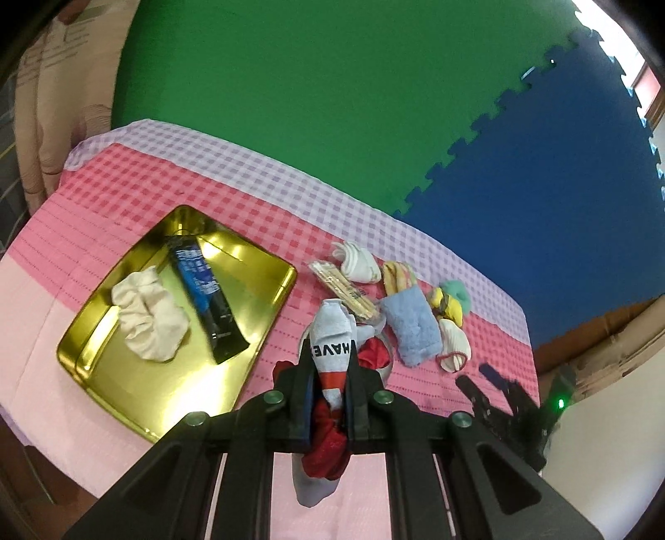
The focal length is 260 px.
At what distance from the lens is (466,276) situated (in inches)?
22.48

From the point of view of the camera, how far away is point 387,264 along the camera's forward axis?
40.8cm

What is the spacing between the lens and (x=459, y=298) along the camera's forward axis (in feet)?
1.561

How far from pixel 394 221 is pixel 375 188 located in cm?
8.1

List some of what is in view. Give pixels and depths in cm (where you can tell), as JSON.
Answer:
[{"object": "cream cloth", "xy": [148, 322], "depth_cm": 19.9}, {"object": "grey-white sock", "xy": [331, 347], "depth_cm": 9.6}, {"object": "gold tray", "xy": [266, 308], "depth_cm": 30.2}, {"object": "desk", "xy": [75, 291]}, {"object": "red scrunchie", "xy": [328, 445], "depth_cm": 7.4}, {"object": "dark tube", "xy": [206, 297], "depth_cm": 24.9}]

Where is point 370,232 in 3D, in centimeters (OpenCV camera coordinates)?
(7.6, -9.6, 48.3)

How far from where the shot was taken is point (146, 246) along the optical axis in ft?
0.766

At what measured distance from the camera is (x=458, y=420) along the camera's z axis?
0.202 feet

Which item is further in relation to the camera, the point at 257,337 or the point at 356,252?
the point at 356,252

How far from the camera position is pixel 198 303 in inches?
9.69

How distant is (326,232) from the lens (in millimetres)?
429

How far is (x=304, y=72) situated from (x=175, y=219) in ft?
1.092

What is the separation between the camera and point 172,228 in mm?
271

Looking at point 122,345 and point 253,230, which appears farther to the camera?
point 253,230

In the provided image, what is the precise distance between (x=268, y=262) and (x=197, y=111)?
0.402 m

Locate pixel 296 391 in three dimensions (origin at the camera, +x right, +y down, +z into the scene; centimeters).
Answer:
(-1.1, 3.7, 8.0)

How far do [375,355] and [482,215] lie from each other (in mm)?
537

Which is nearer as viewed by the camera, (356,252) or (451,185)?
(356,252)
